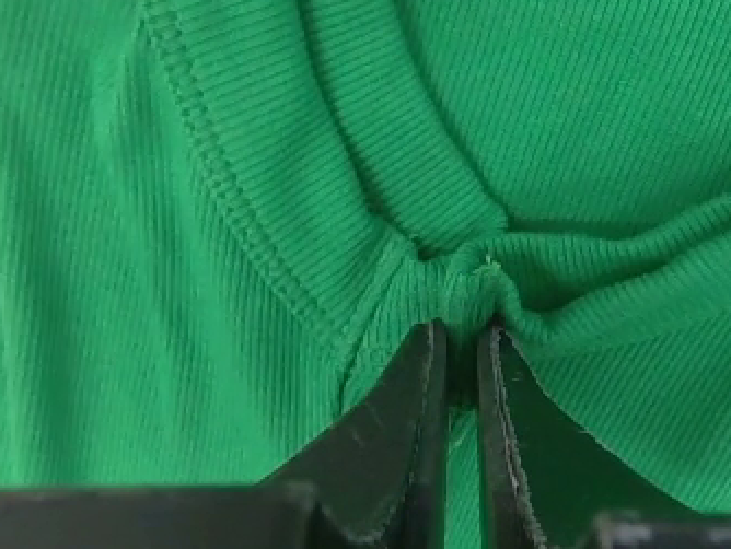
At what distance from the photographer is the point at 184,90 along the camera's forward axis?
0.14m

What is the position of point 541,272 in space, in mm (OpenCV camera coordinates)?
(31, 0, 148)

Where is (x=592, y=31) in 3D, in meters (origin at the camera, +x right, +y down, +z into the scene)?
(0.037, -0.040, 0.137)

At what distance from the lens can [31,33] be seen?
152mm

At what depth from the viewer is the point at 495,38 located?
141mm

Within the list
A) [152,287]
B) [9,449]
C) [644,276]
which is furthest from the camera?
[9,449]

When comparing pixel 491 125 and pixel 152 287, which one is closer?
pixel 491 125

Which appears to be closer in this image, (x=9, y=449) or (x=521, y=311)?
(x=521, y=311)

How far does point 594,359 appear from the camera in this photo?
15.1 centimetres

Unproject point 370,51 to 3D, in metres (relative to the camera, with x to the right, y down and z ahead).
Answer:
(0.001, -0.037, 0.142)

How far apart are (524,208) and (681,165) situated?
0.03 meters

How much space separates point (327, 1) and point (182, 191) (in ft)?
0.14

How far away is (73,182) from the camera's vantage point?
0.16 meters

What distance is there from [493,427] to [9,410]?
124 millimetres

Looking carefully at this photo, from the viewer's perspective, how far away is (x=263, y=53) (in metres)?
0.14

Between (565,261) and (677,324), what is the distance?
0.02 meters

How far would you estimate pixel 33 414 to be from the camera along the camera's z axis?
18.1 cm

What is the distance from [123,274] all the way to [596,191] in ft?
0.29

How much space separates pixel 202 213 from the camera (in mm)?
155

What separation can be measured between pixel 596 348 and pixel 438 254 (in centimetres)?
3.3

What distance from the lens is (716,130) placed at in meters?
0.14

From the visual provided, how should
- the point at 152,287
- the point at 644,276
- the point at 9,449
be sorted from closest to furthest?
the point at 644,276 → the point at 152,287 → the point at 9,449

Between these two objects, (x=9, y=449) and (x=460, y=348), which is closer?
(x=460, y=348)
